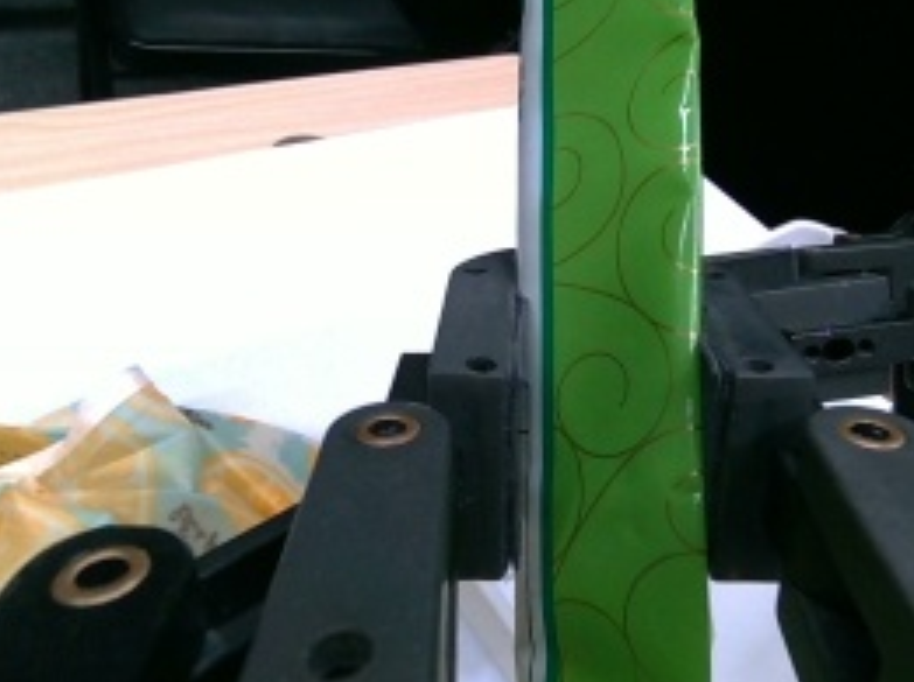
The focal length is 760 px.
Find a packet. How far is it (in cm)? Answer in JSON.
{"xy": [611, 250], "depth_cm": 8.8}
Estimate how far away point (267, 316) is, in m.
0.330
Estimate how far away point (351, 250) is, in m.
0.375
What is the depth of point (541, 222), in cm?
9.0
